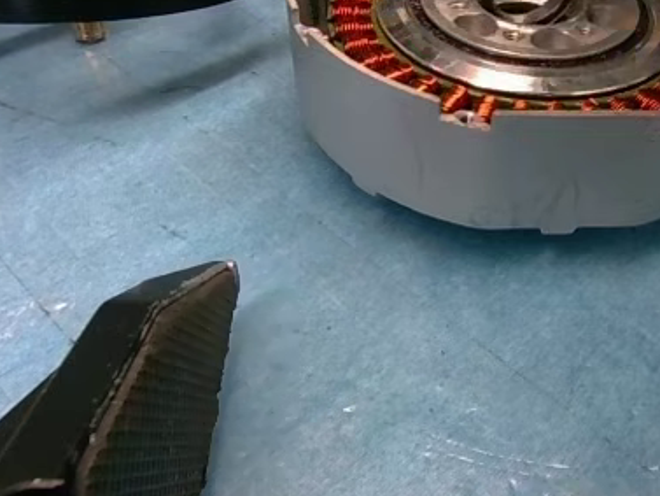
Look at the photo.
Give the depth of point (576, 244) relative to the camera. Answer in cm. 12.0
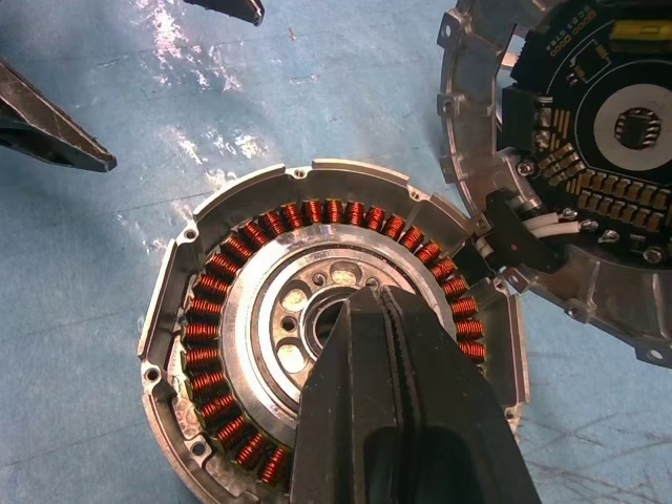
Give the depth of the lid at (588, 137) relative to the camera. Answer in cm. 8.3
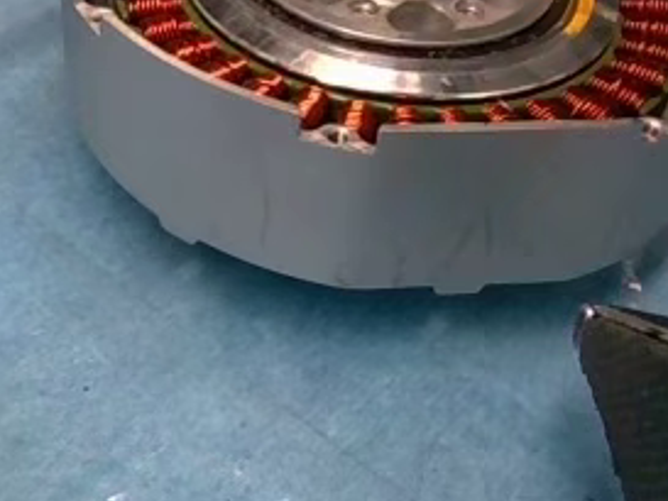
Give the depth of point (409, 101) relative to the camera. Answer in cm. 11.8
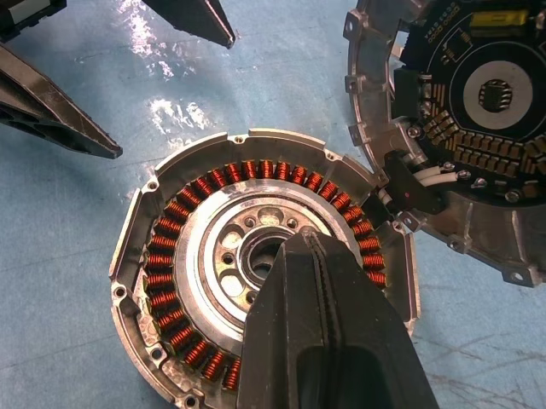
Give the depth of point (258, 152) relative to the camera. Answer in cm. 12.6
